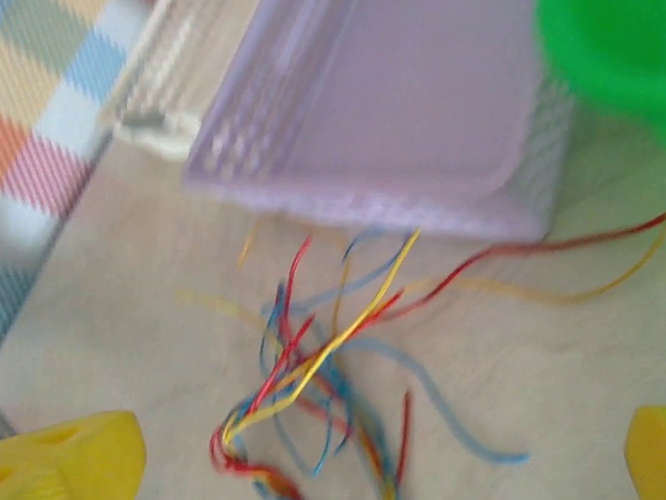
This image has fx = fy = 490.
the green basket @ x=665, y=40 side relative to gripper (left/right)	right
the purple basket @ x=381, y=89 fingertip range (centimeters)	34.1
sensor-to-green basket @ x=665, y=40 distance (centimeters)	26.4
